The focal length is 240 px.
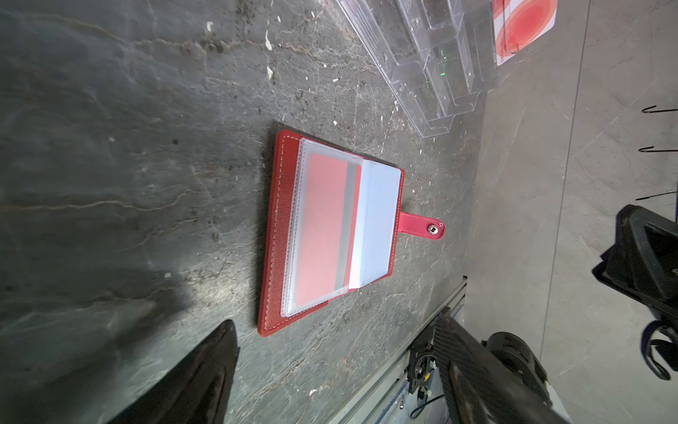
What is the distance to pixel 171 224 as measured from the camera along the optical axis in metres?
0.094

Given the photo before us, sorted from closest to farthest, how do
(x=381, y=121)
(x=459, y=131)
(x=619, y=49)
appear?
(x=381, y=121) → (x=459, y=131) → (x=619, y=49)

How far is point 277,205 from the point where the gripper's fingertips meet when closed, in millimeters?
64

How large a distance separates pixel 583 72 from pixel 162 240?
2.743 ft

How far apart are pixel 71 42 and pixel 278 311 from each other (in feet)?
0.415

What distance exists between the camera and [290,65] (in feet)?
0.427

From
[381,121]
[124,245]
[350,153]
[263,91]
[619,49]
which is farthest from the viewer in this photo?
[619,49]

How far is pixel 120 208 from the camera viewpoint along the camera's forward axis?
0.269 ft

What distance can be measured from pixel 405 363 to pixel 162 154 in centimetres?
37.2

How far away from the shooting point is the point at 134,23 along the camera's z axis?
80 mm

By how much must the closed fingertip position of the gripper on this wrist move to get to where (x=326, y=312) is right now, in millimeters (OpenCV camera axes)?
(-8, 28, 86)

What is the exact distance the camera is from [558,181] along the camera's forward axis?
0.566 m

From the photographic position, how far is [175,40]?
0.292ft

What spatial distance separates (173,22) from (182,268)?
89 millimetres

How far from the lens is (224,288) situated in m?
0.113

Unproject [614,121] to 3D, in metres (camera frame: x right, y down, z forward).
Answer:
(0.602, -0.160, 0.514)

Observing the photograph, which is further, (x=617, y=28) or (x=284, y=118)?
(x=617, y=28)

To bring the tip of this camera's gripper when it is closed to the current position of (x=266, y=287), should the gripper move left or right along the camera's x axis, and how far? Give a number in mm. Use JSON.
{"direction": "left", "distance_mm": 37}

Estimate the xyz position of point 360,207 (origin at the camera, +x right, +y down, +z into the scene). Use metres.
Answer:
(0.017, 0.005, 0.183)

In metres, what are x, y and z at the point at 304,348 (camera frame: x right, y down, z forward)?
(-0.023, 0.096, 0.164)

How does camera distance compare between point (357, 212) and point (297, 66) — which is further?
point (357, 212)

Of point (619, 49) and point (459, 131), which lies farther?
point (619, 49)

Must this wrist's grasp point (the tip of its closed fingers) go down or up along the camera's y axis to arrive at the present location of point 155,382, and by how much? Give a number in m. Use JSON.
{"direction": "down", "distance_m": 0.018}

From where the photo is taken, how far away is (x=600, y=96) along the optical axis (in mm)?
529

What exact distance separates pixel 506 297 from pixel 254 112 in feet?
2.444

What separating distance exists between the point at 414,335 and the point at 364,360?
0.497 ft

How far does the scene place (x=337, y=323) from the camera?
0.633 feet
